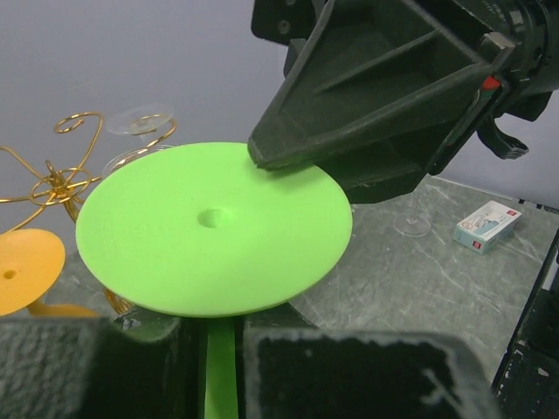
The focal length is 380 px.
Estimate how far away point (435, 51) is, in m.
0.13
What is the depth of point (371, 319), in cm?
56.0
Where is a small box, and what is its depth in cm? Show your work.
Location: (486, 226)
Edge pixels: (475, 212), (498, 239)
Size in pixels = √((498 − 475)² + (239 − 212)²) = 35 px
Physical size ≈ 6.0 cm
Distance = focal length × physical size / size in pixels = 380 × 6.0 / 35 = 65.1 cm
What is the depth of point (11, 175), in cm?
63.5
